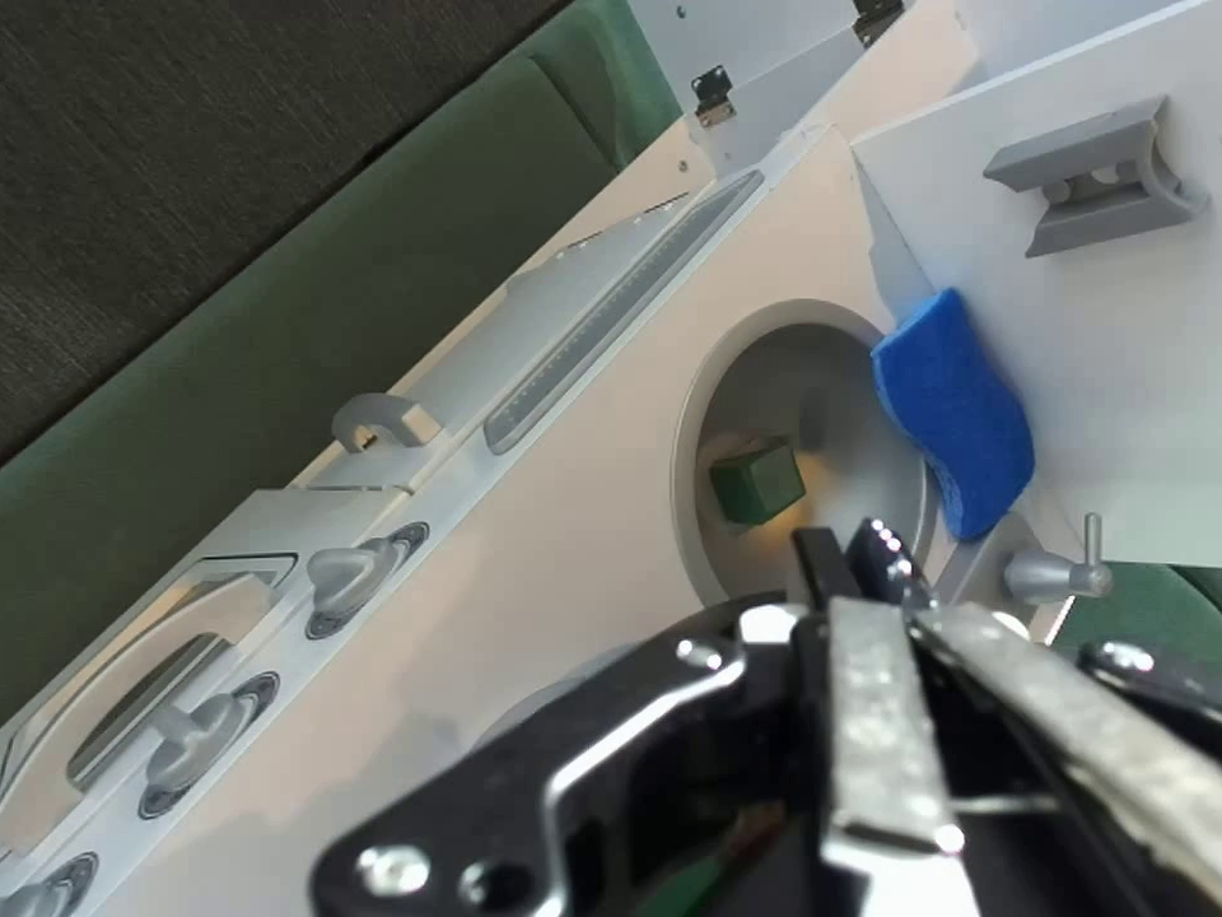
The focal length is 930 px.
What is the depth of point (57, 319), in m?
0.959
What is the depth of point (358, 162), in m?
1.142
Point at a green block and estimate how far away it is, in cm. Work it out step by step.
Position in the image: (759, 485)
Edge pixels: (718, 499), (798, 472)
Span in pixels = sqrt((798 - 718)^2 + (499 - 472)^2) = 84 px
Physical span: about 4.1 cm
Depth = focal length * physical span / span in pixels = 930 * 4.1 / 84 = 45.4 cm
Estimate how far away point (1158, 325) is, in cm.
40.5
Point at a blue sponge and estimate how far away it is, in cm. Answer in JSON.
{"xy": [951, 403], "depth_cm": 44.5}
